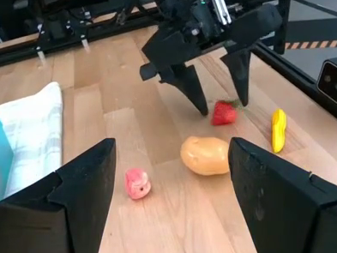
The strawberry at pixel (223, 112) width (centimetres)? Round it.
3 cm.
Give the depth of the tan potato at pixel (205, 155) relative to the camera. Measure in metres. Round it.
0.29 m.
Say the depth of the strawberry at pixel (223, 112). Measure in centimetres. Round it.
35 cm.
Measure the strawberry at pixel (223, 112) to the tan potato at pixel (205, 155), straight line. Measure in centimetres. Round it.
9 cm.
